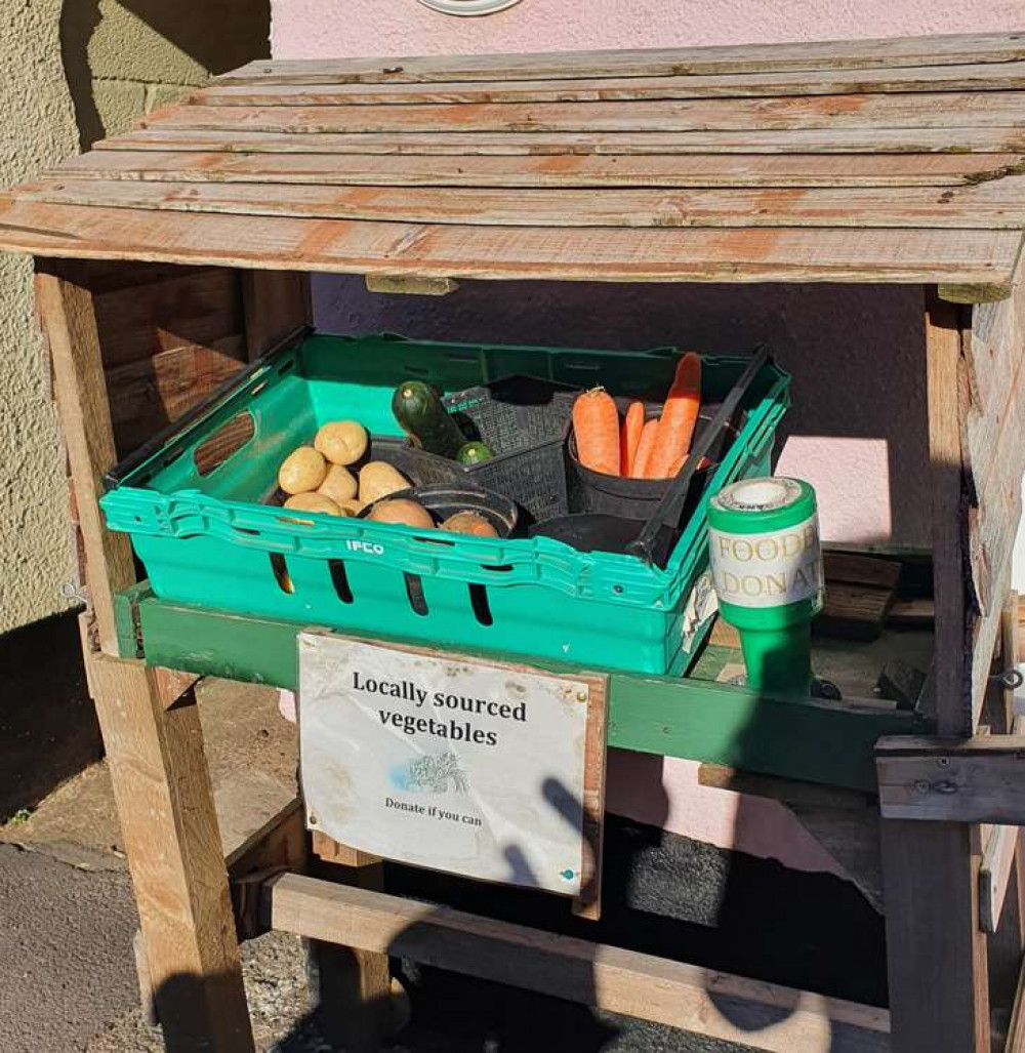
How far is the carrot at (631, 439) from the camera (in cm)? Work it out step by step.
Edges: (640, 402), (622, 475)
Actual size ≈ 16.2 cm
Apparent size = √((640 − 622)² + (475 − 402)²) = 75 px
Focal length ≈ 1330 px
Depth = focal length × actual size ÷ apparent size = 1330 × 16.2 ÷ 75 = 287.3 cm
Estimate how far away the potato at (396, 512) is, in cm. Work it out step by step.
Edges: (366, 515), (435, 524)
Actual size ≈ 13.9 cm
Apparent size = √((435 − 366)² + (524 − 515)²) = 70 px
Depth = focal length × actual size ÷ apparent size = 1330 × 13.9 ÷ 70 = 264.1 cm
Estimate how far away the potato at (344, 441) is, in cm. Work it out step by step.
Edges: (313, 443), (368, 443)
Actual size ≈ 12.6 cm
Apparent size = 368 − 313 = 55 px
Depth = focal length × actual size ÷ apparent size = 1330 × 12.6 ÷ 55 = 304.7 cm
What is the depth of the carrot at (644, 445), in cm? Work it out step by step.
Edges: (653, 418), (635, 479)
Actual size ≈ 13.3 cm
Apparent size = √((653 − 635)² + (479 − 418)²) = 64 px
Depth = focal length × actual size ÷ apparent size = 1330 × 13.3 ÷ 64 = 276.4 cm
